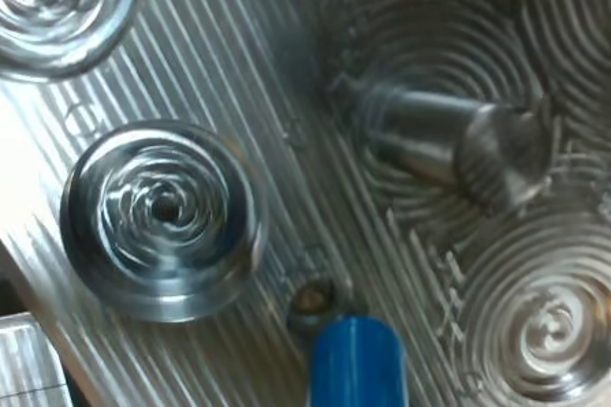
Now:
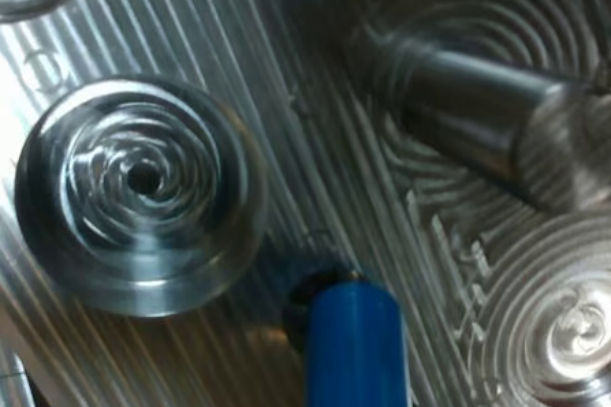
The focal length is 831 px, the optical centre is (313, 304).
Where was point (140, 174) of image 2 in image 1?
[161, 205]
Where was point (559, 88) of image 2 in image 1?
[489, 108]
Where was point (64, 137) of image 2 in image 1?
[99, 176]
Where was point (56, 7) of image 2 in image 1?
[92, 68]
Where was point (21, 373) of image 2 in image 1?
[63, 384]
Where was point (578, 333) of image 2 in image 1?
[549, 332]
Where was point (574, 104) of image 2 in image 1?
[500, 120]
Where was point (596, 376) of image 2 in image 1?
[568, 370]
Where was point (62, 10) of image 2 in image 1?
[97, 70]
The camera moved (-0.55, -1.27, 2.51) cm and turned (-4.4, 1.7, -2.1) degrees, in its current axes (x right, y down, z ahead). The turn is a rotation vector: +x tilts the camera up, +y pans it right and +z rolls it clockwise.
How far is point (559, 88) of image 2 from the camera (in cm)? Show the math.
Match in image 1: (489, 108)
Lens distortion: small
Corrected for the turn = (489, 108) rotated by (4.4, -1.7, 2.1) degrees = (475, 47)
Disparity in x = 475 - 559 = -84 px
Pixels from centre = 475 - 313 = 162 px
Depth = (focal length * move right - pixels from centre * move ahead) / disparity = (831 * (-0.55) - 162 * 2.51) / (-84) = (-457.05 - 406.62) / (-84) = -863.67 / (-84) = 10.3 cm
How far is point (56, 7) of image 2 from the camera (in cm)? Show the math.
Match in image 1: (92, 68)
Lens distortion: small
Corrected for the turn = (92, 68) rotated by (4.4, -1.7, 2.1) degrees = (70, -14)
Disparity in y = -14 - 7 = -21 px
Pixels from centre = -14 - 304 = -318 px
Depth = (focal length * move down - pixels from centre * move ahead) / disparity = (831 * (-1.27) - (-318) * 2.51) / (-21) = (-1055.37 - (-798.18)) / (-21) = -257.19 / (-21) = 12.2 cm
